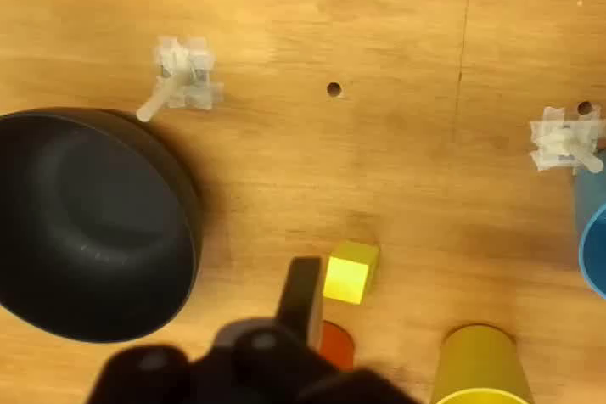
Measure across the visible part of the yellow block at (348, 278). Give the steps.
Real span: about 4.4 cm
Endpoints: (344, 302), (356, 241)
Span in pixels = sqrt((356 - 344)^2 + (302 - 241)^2) = 62 px
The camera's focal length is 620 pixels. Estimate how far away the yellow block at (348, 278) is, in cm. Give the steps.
Depth = focal length * real span / span in pixels = 620 * 4.4 / 62 = 44.0 cm
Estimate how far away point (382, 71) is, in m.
0.40
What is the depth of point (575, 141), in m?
0.40
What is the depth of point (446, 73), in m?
0.39
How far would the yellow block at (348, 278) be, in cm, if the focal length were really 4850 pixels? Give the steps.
Depth = focal length * real span / span in pixels = 4850 * 4.4 / 62 = 344.2 cm
